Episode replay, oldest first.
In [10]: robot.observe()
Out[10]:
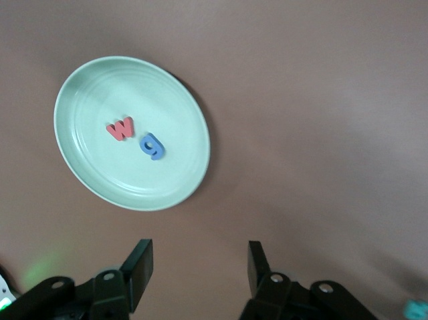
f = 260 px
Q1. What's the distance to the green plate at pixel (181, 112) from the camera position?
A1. About 31.4 cm

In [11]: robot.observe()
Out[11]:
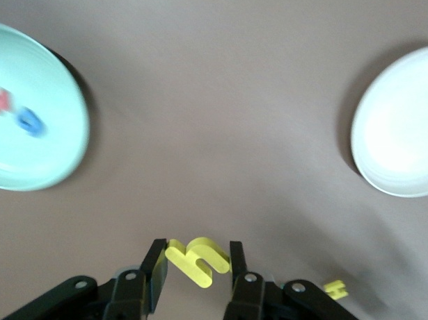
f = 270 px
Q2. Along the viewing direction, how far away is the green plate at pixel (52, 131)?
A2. About 34.8 cm

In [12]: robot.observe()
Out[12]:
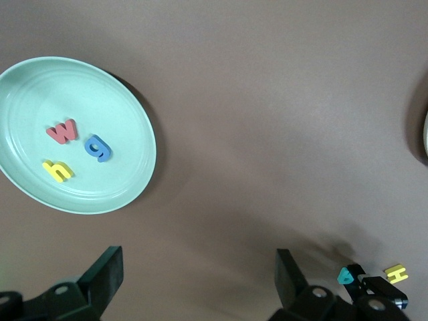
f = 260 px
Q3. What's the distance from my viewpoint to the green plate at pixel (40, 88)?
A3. About 29.8 cm

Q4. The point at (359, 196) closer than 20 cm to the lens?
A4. No

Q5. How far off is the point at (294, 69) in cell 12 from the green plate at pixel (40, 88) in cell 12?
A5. About 29.9 cm

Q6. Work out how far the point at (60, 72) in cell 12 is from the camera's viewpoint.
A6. About 28.9 cm

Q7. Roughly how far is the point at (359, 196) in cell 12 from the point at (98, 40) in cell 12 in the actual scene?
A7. About 40.7 cm

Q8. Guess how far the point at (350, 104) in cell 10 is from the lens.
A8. About 29.0 cm

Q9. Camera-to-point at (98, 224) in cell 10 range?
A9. About 41.5 cm

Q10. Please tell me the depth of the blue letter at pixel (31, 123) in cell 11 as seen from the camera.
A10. About 33.9 cm

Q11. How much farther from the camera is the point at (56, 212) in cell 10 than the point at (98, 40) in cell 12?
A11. 13.1 cm

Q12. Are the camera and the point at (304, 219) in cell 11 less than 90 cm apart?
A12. Yes

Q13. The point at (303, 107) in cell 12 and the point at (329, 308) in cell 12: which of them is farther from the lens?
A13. The point at (303, 107) in cell 12

